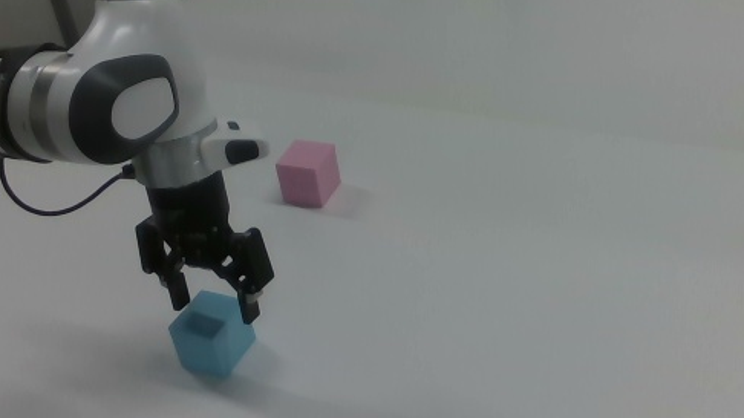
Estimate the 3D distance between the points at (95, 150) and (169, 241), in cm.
20.6
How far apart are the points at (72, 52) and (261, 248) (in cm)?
26.6
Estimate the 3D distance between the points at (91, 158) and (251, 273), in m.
0.21
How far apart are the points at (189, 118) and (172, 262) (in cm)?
17.5
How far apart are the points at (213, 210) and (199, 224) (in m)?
0.02
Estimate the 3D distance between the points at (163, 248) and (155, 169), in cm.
15.3
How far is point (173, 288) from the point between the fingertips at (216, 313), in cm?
5.2
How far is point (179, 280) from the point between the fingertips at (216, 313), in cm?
5.3
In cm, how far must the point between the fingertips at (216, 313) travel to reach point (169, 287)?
5.7
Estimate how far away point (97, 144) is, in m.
0.76
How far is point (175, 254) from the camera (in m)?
0.94
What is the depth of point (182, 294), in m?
0.99
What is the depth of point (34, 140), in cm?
77.3
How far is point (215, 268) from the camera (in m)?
0.92
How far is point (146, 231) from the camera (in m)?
0.95
